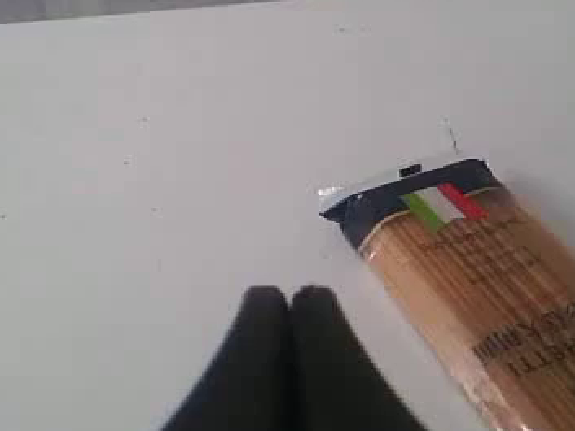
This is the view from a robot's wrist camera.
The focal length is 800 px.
The photo places the spaghetti packet located at (525, 316) at a depth of 337 mm.
The distance from the spot at pixel (170, 231) to the spaghetti packet located at (525, 316) is 200 mm.
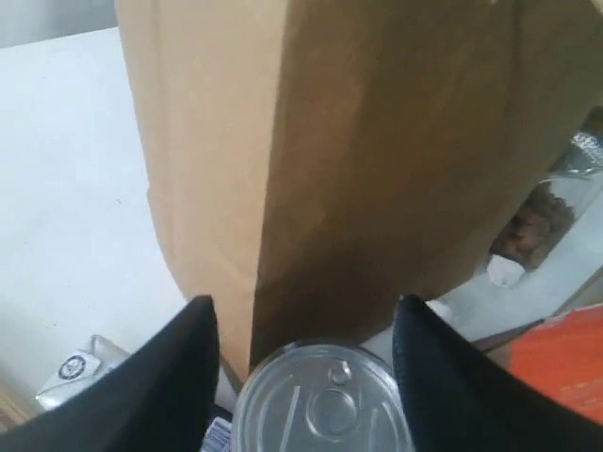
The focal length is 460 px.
The photo places the canister lid located at (325, 400) at a depth of 183 mm.
The distance from the spot at pixel (31, 297) to the canister lid located at (325, 400) is 246 mm.
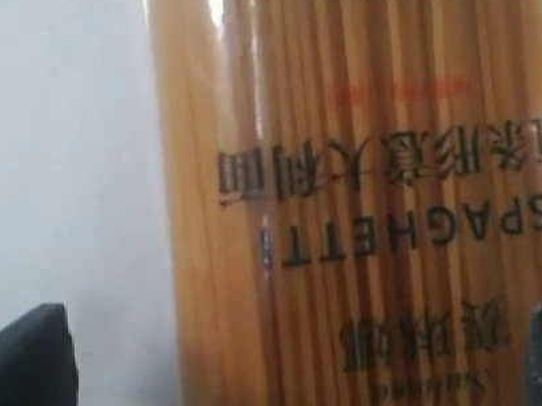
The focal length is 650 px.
The photo places the packet located at (376, 152) at a depth of 127 mm.
The distance from the spot at pixel (144, 273) to the packet located at (376, 152) is 55 mm.
